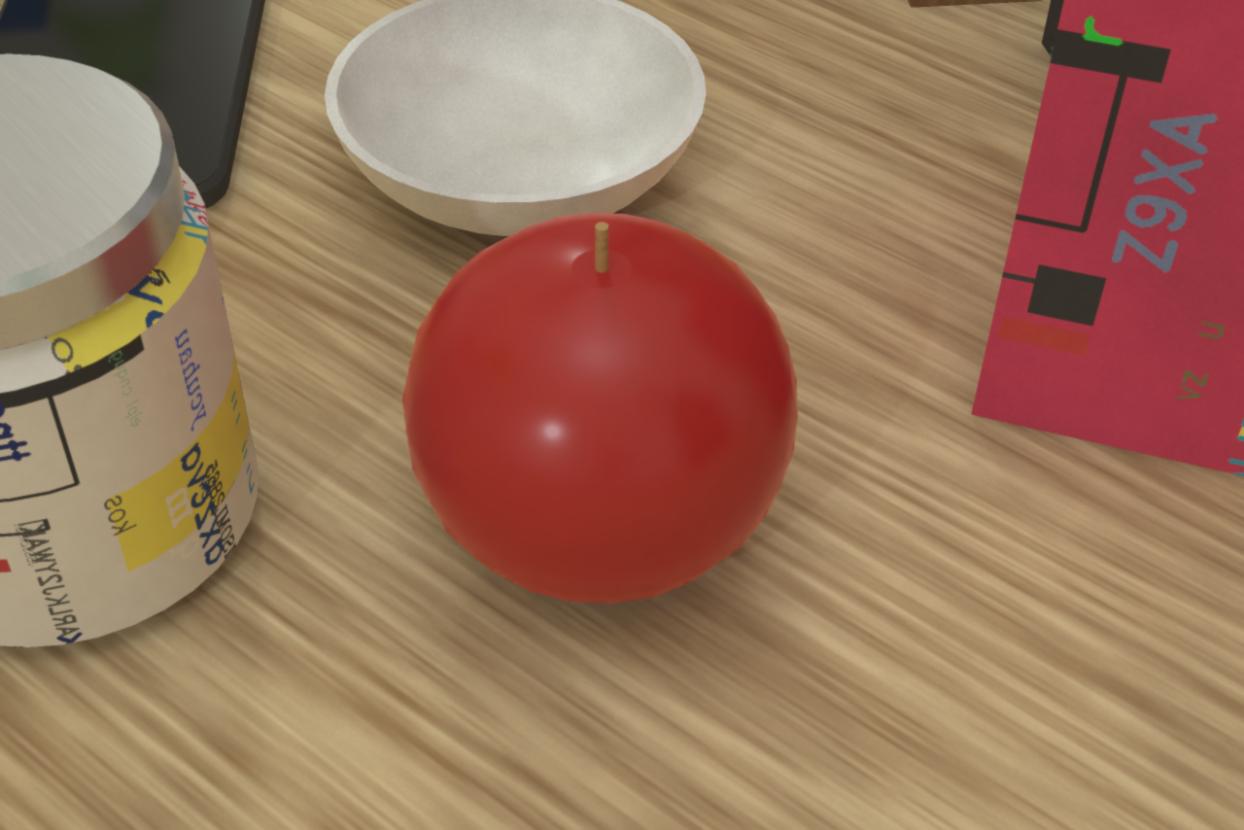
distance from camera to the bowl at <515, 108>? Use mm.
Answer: 479
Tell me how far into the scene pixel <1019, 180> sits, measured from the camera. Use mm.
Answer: 466
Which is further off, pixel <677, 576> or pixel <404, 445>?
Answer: pixel <404, 445>
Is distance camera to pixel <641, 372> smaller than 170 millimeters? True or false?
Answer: false
